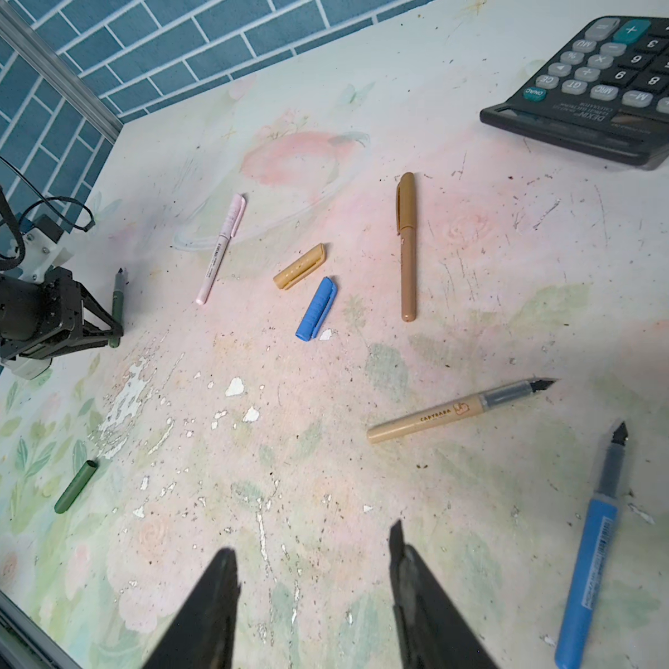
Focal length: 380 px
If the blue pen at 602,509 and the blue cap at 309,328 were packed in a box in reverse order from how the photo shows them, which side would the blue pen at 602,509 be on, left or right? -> left
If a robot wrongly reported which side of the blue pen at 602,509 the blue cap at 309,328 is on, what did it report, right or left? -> right
